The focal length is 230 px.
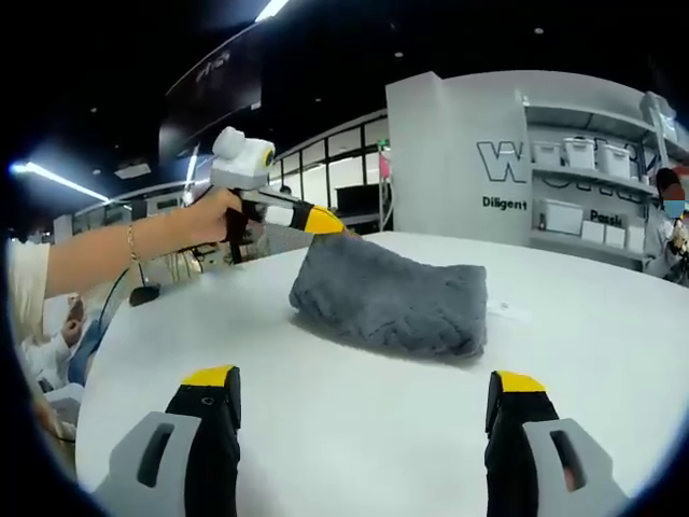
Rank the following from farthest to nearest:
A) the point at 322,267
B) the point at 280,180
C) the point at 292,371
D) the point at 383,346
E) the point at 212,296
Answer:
the point at 280,180, the point at 212,296, the point at 322,267, the point at 383,346, the point at 292,371

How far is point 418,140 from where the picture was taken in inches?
93.82

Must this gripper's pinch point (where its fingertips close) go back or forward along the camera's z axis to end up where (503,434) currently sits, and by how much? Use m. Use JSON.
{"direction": "back", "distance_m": 0.074}

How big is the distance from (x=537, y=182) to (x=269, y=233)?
10.418 feet

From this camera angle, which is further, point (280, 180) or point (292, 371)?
point (280, 180)

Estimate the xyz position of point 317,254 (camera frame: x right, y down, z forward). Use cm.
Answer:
(-5.2, -1.9, 29.4)

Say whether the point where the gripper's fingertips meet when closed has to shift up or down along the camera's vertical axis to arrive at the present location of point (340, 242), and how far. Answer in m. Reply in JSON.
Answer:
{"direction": "up", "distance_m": 0.089}

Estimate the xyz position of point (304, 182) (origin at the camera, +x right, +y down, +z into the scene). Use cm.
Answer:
(-124.0, -203.4, 498.5)

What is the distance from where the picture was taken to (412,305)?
0.246 meters

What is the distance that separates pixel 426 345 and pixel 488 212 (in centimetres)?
249.8

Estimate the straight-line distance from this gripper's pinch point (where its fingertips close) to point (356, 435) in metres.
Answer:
0.071

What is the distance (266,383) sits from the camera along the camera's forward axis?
0.633ft

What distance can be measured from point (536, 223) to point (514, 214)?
33.0cm

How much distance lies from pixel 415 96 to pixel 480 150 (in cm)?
106.6

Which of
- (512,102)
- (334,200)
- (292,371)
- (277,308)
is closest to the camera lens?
(292,371)

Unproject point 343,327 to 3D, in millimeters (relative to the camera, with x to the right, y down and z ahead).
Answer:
(-16, 73, 278)

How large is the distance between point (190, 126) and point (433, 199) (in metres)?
2.543

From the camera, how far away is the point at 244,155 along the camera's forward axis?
0.219 metres

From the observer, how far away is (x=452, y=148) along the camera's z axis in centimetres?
218.8

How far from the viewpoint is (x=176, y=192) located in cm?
477.0

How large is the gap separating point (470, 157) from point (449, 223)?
2.728 feet

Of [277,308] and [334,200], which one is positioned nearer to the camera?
[277,308]

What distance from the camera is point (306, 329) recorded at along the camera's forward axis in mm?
296

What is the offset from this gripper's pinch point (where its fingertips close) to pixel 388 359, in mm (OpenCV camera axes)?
(22, 40, 101)

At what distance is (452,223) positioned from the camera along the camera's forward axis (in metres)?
2.475

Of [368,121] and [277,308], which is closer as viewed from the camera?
[277,308]

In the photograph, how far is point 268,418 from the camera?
0.496 ft
